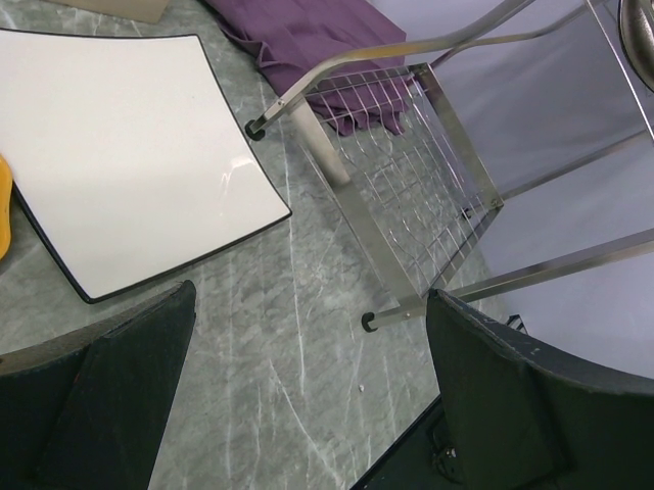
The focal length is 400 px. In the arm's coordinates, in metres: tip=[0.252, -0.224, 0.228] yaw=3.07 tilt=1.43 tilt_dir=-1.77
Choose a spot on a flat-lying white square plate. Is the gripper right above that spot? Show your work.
Flat-lying white square plate: at (139, 178)
Where the gripper would land: (128, 374)
Error right in the picture ≈ -0.033 m, after correcting for the viewing angle (in raw pixels, the point is right of the landing spot)
Error up in the picture ≈ 0.152 m
Picture right, in the arm's axes = (cos(yaw), sin(yaw)) = (cos(3.07), sin(3.07)) = (-0.997, 0.072)
Picture up, in the arm's axes = (-sin(yaw), cos(yaw)) = (-0.072, -0.997)
Move = error right × picture right + error up × picture up = -0.033 × (-0.997, 0.072) + 0.152 × (-0.072, -0.997) = (0.022, -0.154) m
Target = tip + move = (0.252, -0.224) + (0.022, -0.154) = (0.274, -0.378) m
Length of the move = √(0.022² + (-0.154)²) = 0.156 m
Lined up (within 0.02 m)? 0.156 ≥ 0.02, so no
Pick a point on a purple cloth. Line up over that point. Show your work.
Purple cloth: at (289, 35)
Where the gripper would land: (128, 374)
Error right in the picture ≈ 0.077 m
Error up in the picture ≈ 0.415 m
Picture right, in the arm's axes = (cos(yaw), sin(yaw)) = (cos(3.07), sin(3.07)) = (-0.997, 0.072)
Picture up, in the arm's axes = (-sin(yaw), cos(yaw)) = (-0.072, -0.997)
Move = error right × picture right + error up × picture up = 0.077 × (-0.997, 0.072) + 0.415 × (-0.072, -0.997) = (-0.107, -0.408) m
Target = tip + move = (0.252, -0.224) + (-0.107, -0.408) = (0.145, -0.632) m
Length of the move = √((-0.107)² + (-0.408)²) = 0.422 m
Lined up before the move (within 0.02 m)? 0.422 ≥ 0.02, so no
